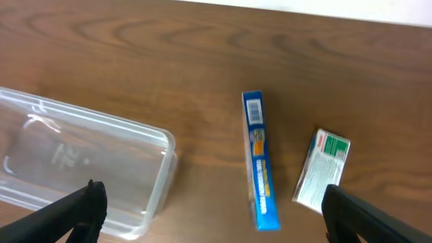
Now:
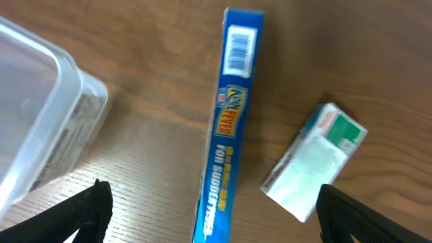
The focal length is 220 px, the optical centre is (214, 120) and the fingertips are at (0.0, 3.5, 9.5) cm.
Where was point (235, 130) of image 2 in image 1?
[263, 151]
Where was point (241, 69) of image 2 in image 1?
[258, 119]
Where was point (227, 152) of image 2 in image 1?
[262, 163]
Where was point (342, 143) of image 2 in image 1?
[338, 153]
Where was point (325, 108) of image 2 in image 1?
[318, 133]
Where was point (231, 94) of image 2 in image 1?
[256, 133]
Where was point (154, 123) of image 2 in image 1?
[209, 169]
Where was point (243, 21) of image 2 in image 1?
[252, 96]
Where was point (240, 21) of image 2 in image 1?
[250, 96]
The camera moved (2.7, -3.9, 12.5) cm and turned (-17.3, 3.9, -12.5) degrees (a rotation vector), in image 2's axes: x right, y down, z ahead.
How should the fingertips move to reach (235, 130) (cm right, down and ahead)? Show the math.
Same point in image 1: (263, 151)
Lens distortion: small
Without the rotation = (263, 151) rotated by (17.3, -3.9, 12.5) degrees = (247, 93)
Parallax in y = 93 - 130 = -37 px
Pixels from centre = 93 - 120 = -27 px
Depth = (focal length * move down - pixels from centre * move ahead) / parallax = (220 * (-3.9) - (-27) * 12.5) / (-37) = (-858 - (-337.5)) / (-37) = -520.5 / (-37) = 14.1 cm
Right of the camera = (x - centre x) * depth / focal length = (235 - 214) * 14.1 / 220 = 1.3 cm
Down from the camera = (y - centre y) * depth / focal length = (130 - 120) * 14.1 / 220 = 0.6 cm
Offset = (right, down, depth) - fingertips = (1.3, 0.6, 14.1) - (0.0, 3.5, 9.5) = (1.3, -2.9, 4.6) cm
Would the fingertips close on that exact spot? no
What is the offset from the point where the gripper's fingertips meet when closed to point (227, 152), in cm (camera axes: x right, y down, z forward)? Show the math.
Same point in image 1: (262, 163)
Lens distortion: small
Without the rotation = (262, 163) rotated by (17.3, -3.9, 12.5) degrees = (243, 104)
Parallax in y = 104 - 152 = -48 px
Pixels from centre = 104 - 120 = -16 px
Depth = (focal length * move down - pixels from centre * move ahead) / parallax = (220 * (-3.9) - (-16) * 12.5) / (-48) = (-858 - (-200)) / (-48) = -658 / (-48) = 13.7 cm
Right of the camera = (x - centre x) * depth / focal length = (227 - 214) * 13.7 / 220 = 0.8 cm
Down from the camera = (y - centre y) * depth / focal length = (152 - 120) * 13.7 / 220 = 2.0 cm
Offset = (right, down, depth) - fingertips = (0.8, 2.0, 13.7) - (0.0, 3.5, 9.5) = (0.8, -1.5, 4.2) cm
Would the fingertips close on that exact spot? no
